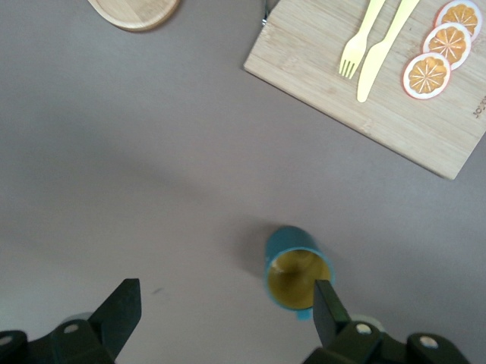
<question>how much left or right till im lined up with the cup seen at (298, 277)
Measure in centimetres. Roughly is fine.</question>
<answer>Roughly 9 centimetres to the right.</answer>
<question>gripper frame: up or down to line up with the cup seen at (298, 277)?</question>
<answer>Move down.</answer>
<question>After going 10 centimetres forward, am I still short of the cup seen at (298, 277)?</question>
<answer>yes</answer>
